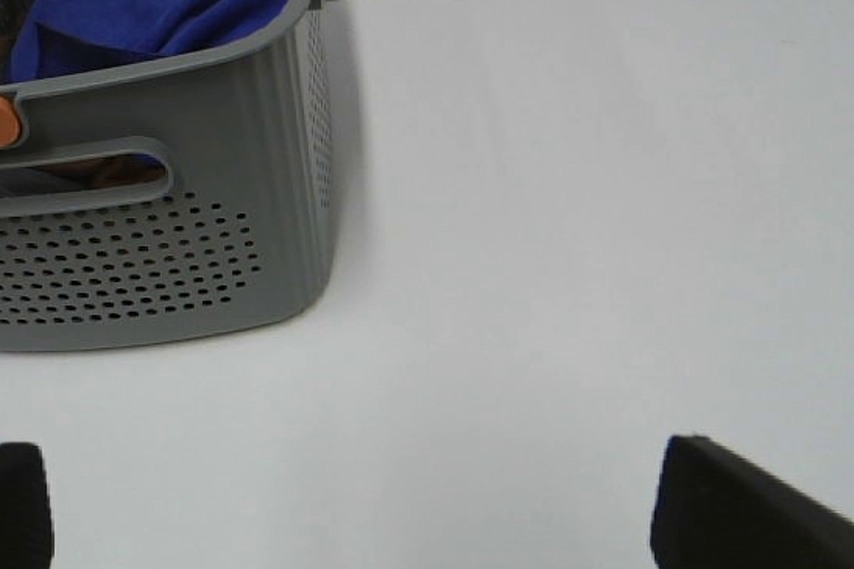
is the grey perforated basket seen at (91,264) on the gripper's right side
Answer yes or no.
no

